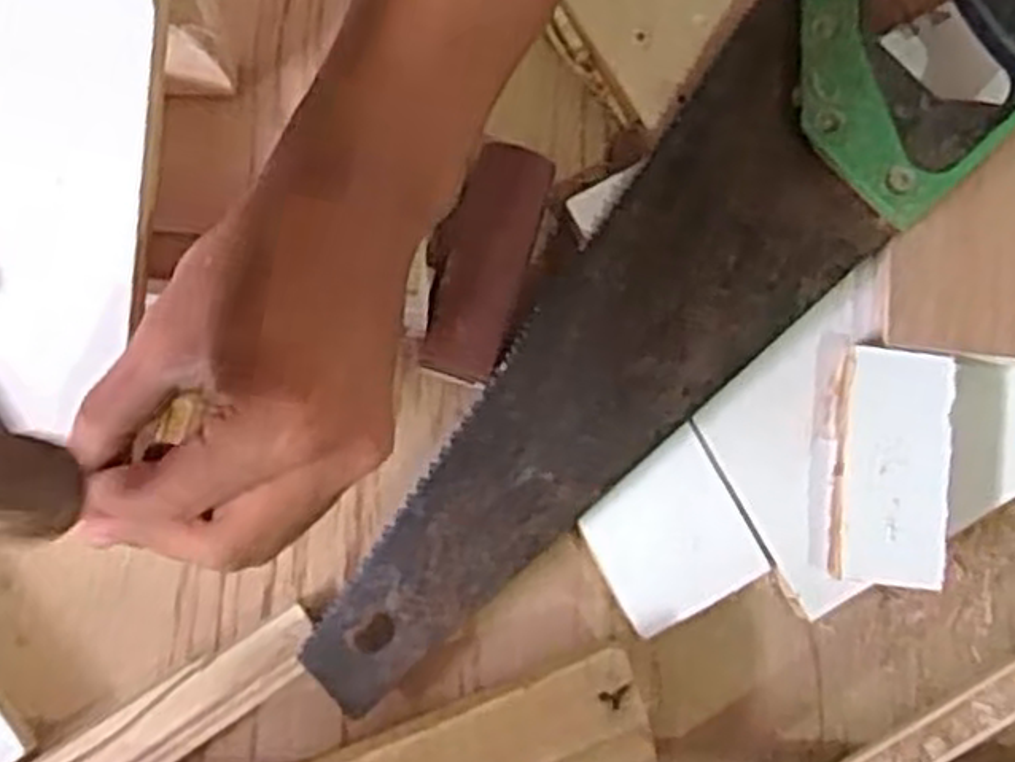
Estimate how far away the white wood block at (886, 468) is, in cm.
46.9
